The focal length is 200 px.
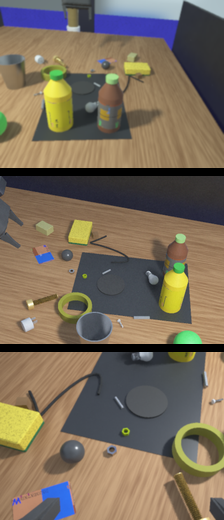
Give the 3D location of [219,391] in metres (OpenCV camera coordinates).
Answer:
(0.242, -0.102, 0.432)

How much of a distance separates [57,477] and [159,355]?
1.235 feet

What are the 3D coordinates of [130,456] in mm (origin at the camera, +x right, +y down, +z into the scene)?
(32, 36, 355)

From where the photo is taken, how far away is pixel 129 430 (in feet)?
1.260

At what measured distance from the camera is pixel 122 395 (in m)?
0.432

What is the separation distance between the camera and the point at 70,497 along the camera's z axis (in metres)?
0.322

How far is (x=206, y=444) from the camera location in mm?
361

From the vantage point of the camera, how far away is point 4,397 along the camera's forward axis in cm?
43.9

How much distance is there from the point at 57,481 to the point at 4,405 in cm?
17.1

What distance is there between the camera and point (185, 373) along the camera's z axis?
0.464 metres

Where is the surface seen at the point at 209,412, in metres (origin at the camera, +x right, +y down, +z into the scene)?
(0.203, -0.049, 0.401)

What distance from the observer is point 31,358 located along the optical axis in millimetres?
504

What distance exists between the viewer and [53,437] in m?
0.384

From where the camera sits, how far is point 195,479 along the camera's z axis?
1.072 ft
